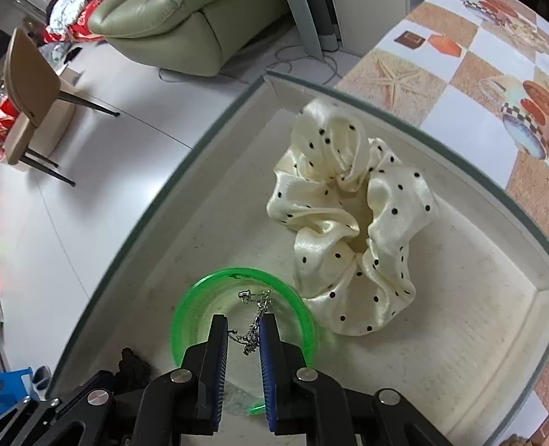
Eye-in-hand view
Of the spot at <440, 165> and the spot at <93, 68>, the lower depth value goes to the spot at <440, 165>.
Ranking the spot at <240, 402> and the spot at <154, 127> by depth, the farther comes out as the spot at <154, 127>.
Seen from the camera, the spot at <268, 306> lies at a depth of 130 mm.
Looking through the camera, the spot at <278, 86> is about 150 mm away.
